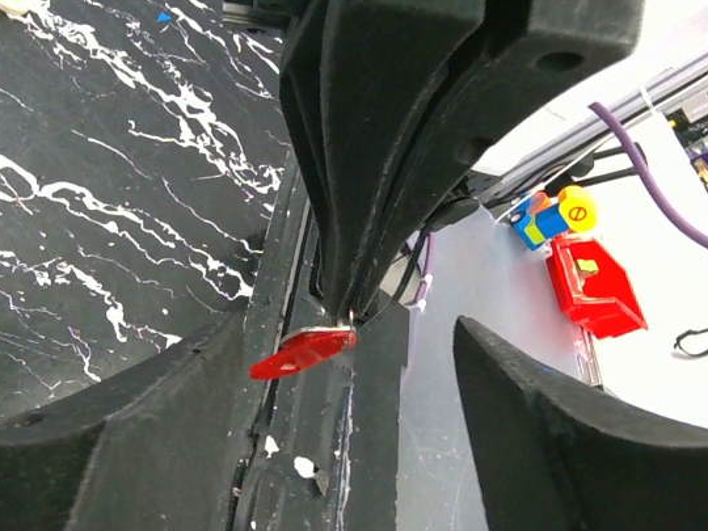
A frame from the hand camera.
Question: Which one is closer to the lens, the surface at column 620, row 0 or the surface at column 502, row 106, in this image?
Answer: The surface at column 620, row 0

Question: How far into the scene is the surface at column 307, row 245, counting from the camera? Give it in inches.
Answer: 17.1 inches

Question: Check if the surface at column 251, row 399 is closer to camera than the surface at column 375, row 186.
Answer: No

